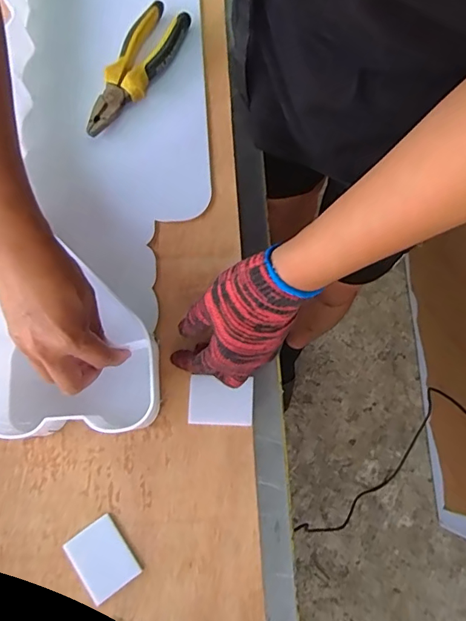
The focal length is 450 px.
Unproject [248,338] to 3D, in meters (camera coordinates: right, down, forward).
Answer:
(0.013, 0.023, 0.384)

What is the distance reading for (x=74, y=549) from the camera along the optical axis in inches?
16.88

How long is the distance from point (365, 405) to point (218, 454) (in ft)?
2.80

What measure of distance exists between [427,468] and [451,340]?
361mm

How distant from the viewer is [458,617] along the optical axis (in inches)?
43.77

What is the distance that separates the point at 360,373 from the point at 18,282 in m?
1.03

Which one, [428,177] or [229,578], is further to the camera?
[229,578]

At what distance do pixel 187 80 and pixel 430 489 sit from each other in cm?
111.8

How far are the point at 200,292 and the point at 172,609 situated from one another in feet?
1.01

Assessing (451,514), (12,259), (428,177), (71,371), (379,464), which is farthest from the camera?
(379,464)

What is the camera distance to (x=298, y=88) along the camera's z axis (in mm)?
453

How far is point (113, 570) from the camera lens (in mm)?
426

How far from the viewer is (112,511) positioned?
0.44 m

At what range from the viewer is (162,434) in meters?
0.46

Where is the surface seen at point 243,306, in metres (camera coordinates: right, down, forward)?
(0.009, -0.003, 0.369)

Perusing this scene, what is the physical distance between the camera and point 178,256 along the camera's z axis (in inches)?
19.75

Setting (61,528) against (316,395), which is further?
(316,395)

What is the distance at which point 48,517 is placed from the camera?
43.8cm

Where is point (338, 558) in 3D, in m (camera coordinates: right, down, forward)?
(0.263, 0.623, 1.140)

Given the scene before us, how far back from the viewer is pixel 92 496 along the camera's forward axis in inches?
17.48

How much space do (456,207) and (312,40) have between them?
0.741ft

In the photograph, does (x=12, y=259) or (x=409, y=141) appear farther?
(x=12, y=259)

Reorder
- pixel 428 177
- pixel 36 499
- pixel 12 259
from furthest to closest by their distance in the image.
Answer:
pixel 36 499
pixel 12 259
pixel 428 177
